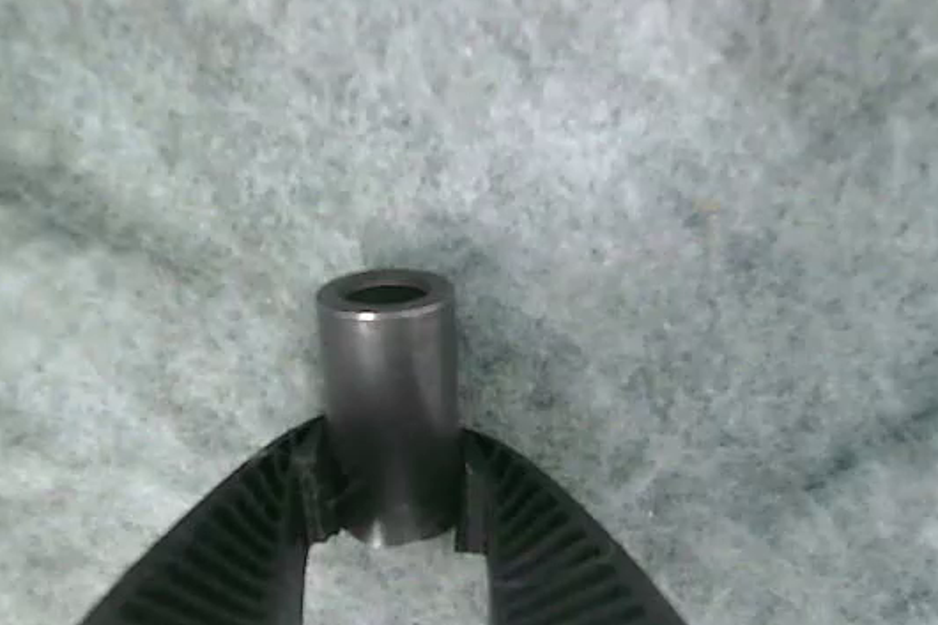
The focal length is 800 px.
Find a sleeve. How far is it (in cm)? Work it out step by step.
Pixel: (386, 374)
Endpoints: (383, 270), (401, 544)
Span in the image = √((401 - 383)² + (544 - 270)²) = 275 px
True span ≈ 3.8 cm
Depth = focal length · true span / span in the image = 800 · 3.8 / 275 = 11.1 cm
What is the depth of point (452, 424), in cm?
11.1
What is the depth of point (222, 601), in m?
0.09
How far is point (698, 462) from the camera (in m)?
0.13
